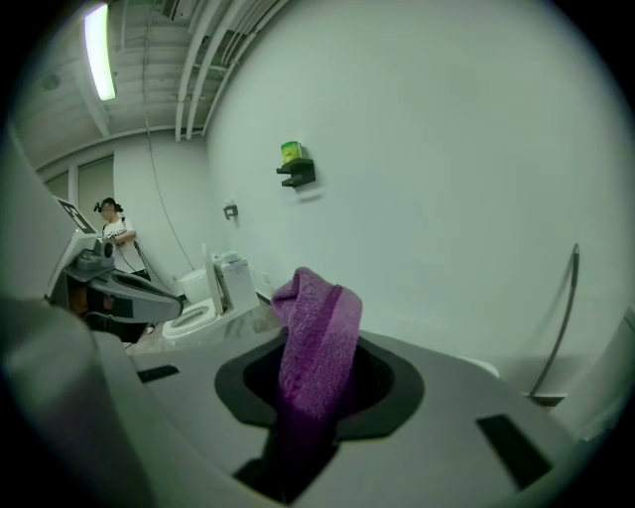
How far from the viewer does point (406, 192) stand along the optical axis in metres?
0.42

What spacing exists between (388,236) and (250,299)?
87.9 centimetres

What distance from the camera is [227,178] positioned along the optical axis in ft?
4.63

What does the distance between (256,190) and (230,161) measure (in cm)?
66.2

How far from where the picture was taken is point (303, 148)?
63.7 centimetres

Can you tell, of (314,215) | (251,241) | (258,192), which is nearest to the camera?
(314,215)

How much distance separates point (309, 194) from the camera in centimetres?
70.7

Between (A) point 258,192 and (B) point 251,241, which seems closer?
(A) point 258,192

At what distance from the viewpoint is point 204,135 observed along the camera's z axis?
176.8cm

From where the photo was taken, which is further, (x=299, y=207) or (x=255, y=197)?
(x=255, y=197)

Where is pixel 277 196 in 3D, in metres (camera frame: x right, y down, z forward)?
(-0.264, -0.364, 0.887)

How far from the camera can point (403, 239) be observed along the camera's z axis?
479 mm

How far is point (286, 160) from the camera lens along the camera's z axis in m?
0.61

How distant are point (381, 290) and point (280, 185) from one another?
31.02 inches

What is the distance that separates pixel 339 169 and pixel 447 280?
0.57 metres

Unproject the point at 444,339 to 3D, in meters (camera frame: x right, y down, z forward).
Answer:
(0.500, 0.341, 0.452)

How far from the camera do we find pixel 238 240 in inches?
65.89

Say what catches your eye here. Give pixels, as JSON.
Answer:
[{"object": "cloth", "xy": [317, 338]}, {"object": "person", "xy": [114, 233]}]
